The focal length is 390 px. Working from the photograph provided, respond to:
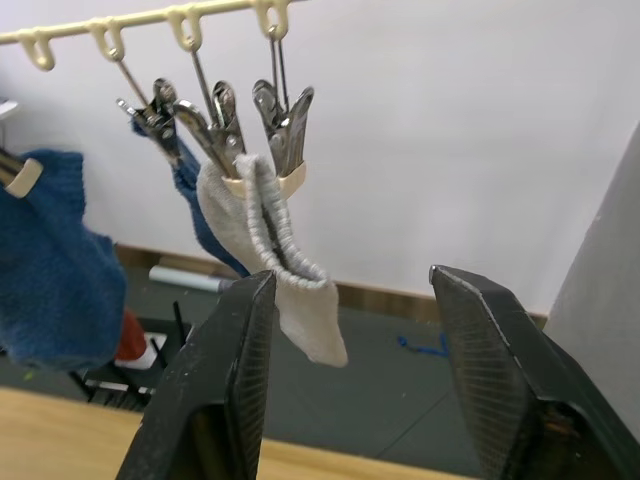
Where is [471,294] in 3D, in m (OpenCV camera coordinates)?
(0.031, 0.012, 0.080)

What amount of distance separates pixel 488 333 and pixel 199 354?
2.05 inches

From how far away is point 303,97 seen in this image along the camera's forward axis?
221mm

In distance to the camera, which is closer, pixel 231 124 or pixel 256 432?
pixel 256 432

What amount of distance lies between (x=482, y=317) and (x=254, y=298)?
0.149ft

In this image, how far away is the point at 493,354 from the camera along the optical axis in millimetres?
69

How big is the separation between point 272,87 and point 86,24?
9.3cm

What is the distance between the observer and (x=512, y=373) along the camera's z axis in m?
0.063

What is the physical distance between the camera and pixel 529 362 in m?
0.062

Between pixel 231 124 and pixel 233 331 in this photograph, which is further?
pixel 231 124

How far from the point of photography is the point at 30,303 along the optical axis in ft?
0.910

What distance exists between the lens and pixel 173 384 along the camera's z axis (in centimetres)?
6.2

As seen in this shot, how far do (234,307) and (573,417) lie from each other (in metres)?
0.060

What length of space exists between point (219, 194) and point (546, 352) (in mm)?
213

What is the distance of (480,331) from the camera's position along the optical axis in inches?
2.93

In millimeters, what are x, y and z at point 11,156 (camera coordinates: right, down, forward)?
(-200, -53, 247)

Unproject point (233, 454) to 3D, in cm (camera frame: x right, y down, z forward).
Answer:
(-1.4, 3.5, 6.2)

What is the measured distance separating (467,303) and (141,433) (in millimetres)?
65

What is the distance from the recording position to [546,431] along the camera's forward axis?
0.059m

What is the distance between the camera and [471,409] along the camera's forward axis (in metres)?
0.078
